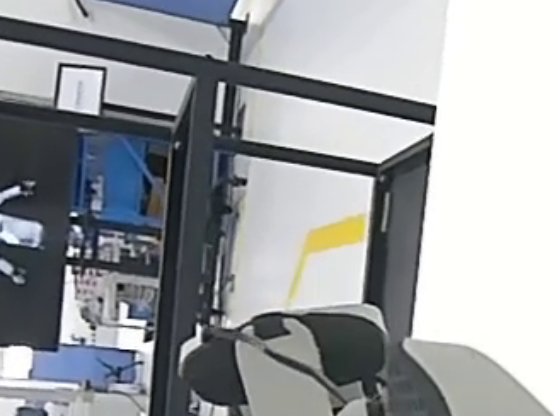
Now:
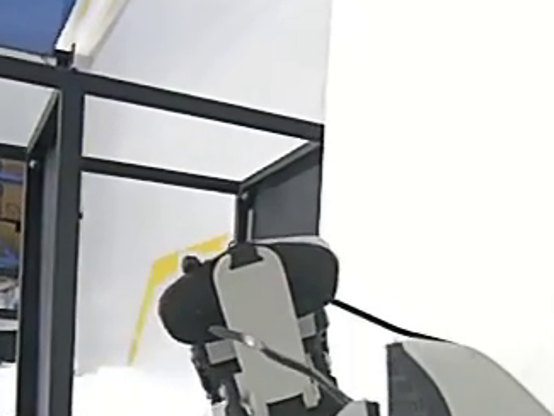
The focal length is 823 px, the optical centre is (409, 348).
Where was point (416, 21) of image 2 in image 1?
[525, 16]
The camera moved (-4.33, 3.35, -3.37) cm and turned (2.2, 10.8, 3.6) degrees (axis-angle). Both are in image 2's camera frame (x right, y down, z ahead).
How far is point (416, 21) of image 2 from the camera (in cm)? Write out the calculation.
Same point in image 1: (525, 16)
Lens distortion: too large to triangulate
Depth by eye ≈ 57.1 cm
